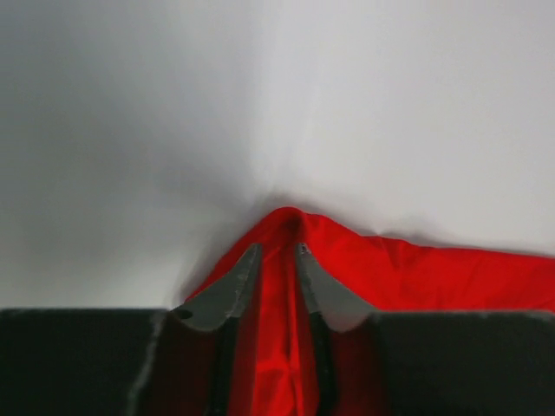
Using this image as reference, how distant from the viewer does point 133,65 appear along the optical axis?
12.0cm

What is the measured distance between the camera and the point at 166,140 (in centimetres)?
13.1

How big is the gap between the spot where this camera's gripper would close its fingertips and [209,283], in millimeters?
35

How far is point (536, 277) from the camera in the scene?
257mm

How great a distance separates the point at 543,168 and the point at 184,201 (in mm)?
265

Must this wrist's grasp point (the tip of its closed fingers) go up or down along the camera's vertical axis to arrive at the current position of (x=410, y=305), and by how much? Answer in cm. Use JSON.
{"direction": "down", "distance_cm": 4.2}

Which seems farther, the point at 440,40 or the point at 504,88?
the point at 504,88

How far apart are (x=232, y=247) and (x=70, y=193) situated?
69 mm

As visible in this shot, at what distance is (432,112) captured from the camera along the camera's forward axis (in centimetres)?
18.6

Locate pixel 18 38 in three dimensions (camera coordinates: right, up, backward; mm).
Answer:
(-83, 53, -105)

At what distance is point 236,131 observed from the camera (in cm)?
14.2

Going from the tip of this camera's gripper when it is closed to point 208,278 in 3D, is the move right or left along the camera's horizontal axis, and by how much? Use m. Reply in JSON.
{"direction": "left", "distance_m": 0.030}

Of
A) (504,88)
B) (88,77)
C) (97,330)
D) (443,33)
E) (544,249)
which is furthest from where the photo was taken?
(544,249)

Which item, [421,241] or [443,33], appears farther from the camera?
[421,241]

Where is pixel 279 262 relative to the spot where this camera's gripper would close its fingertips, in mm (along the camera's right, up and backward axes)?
(2, -8, -5)

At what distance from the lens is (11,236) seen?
118 millimetres

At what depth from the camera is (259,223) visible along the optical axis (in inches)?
6.11

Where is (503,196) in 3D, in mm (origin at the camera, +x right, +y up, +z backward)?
(161, 7, -235)

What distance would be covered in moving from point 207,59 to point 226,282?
8.7cm

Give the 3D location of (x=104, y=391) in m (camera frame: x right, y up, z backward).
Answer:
(-0.015, -0.016, -0.028)

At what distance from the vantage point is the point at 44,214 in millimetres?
121

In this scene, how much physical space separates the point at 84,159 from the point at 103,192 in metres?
0.014

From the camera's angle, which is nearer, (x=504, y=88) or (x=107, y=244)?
(x=107, y=244)

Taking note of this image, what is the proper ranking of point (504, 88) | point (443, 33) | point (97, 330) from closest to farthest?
1. point (97, 330)
2. point (443, 33)
3. point (504, 88)

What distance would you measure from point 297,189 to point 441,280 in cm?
11.8

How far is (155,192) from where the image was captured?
13.5cm

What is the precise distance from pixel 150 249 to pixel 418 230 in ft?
0.510
